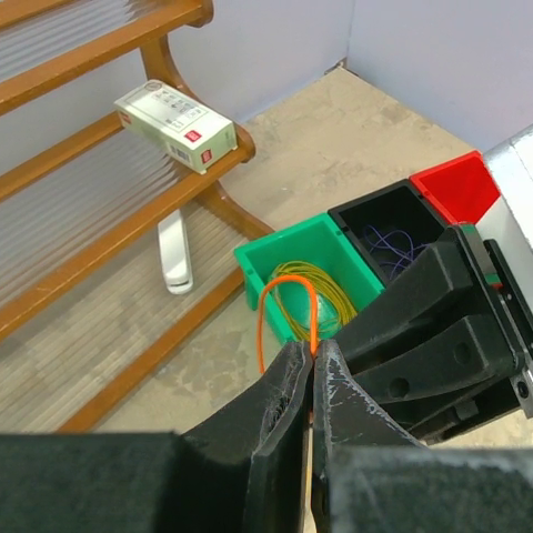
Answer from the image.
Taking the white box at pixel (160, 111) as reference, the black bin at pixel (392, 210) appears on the right side in the photo.
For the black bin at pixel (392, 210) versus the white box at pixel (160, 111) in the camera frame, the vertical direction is down.
